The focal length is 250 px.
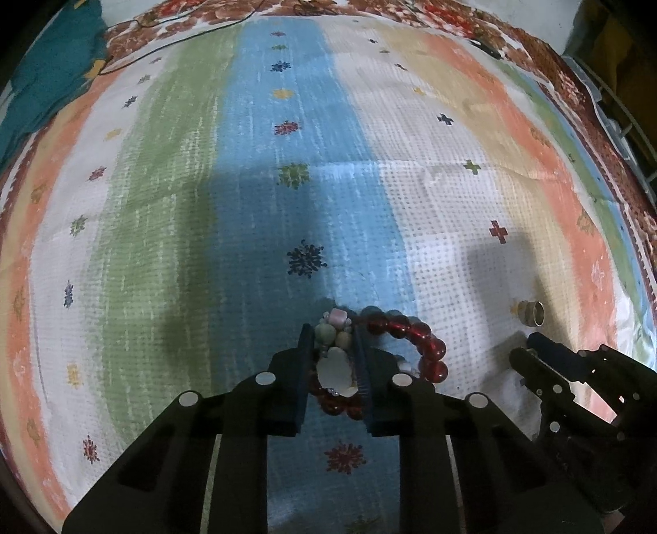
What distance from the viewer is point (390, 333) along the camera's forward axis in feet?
0.431

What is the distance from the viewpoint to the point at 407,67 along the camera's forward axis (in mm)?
228

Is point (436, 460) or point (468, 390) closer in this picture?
point (436, 460)

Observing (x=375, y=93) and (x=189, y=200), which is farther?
(x=375, y=93)

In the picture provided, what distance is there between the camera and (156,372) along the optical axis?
4.26 inches

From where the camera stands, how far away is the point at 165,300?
0.123 metres

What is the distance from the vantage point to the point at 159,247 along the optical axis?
132mm

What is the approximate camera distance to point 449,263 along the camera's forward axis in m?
0.148

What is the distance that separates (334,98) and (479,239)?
0.558ft

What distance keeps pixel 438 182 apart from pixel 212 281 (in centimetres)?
16.5

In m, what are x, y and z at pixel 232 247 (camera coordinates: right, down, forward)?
(-0.059, -0.014, 0.139)

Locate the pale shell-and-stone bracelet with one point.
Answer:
[335,362]

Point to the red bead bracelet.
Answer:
[410,336]

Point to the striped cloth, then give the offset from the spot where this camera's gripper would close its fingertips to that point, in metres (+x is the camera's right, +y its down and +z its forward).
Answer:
(246, 185), offset (-0.057, -0.091, 0.021)

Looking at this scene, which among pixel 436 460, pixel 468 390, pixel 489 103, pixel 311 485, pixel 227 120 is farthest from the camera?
pixel 489 103

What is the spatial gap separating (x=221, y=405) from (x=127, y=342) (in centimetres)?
9.9

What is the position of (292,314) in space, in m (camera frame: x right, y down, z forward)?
(-0.021, 0.023, 0.132)

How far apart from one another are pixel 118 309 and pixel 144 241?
48 mm

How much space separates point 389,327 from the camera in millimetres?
131

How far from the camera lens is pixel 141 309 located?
0.118 meters
